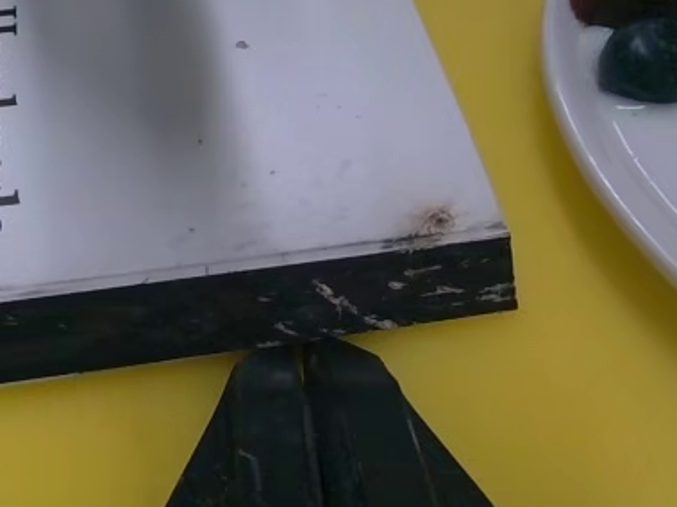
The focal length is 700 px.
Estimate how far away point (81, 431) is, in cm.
9.2
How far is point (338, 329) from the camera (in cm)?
9.7
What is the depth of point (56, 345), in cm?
9.4
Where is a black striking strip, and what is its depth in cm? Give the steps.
Pixel: (208, 318)
Endpoints: (212, 275), (222, 352)
Size in the image = √((222 - 212)² + (352 - 275)²) = 78 px
Physical size ≈ 1.1 cm
Distance from the camera = focal length × physical size / size in the image = 700 × 1.1 / 78 = 9.9 cm
